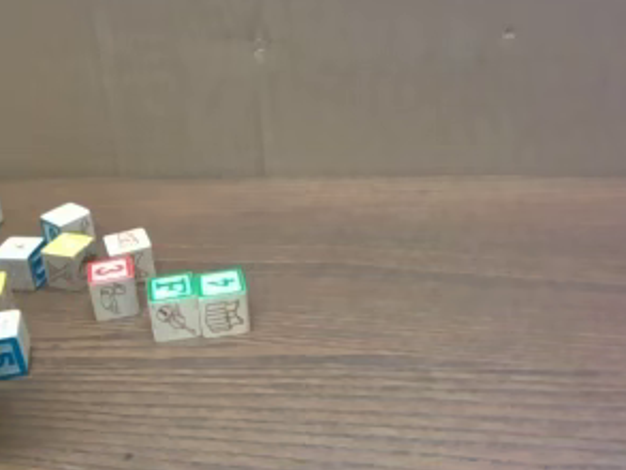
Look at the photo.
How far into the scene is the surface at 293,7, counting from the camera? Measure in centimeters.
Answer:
That's 58.4 cm.
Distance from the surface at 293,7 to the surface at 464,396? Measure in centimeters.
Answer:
Somewhere around 35.1 cm.
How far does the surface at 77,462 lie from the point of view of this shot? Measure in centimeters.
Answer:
Estimated at 33.1 cm.
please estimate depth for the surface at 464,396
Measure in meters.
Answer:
I'd say 0.377 m.
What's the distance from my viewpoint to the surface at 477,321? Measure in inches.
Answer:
I'd estimate 17.2 in.
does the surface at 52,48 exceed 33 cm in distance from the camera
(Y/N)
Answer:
Y
